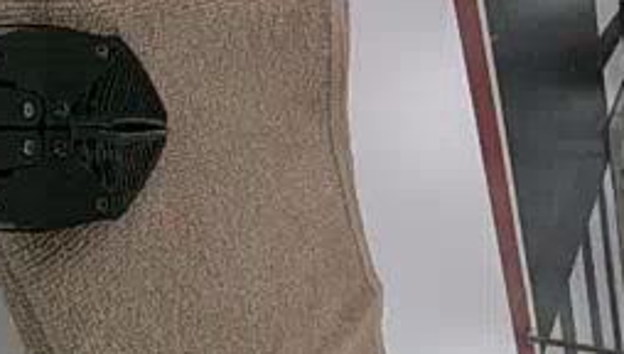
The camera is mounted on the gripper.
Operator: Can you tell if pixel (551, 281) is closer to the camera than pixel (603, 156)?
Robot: yes
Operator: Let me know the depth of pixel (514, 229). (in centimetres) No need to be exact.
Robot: 287
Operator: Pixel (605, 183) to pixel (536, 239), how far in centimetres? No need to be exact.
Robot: 196
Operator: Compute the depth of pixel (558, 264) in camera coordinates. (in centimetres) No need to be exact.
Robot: 350
